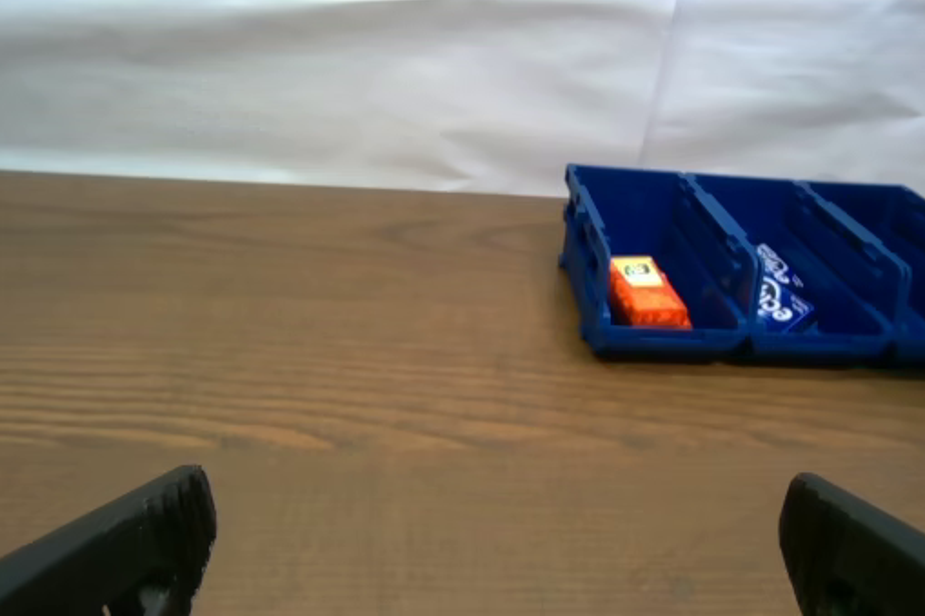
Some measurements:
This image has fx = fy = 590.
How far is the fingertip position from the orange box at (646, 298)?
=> 30.6 cm
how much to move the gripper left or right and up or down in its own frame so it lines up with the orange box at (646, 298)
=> 8.6 cm right, then 10.2 cm down
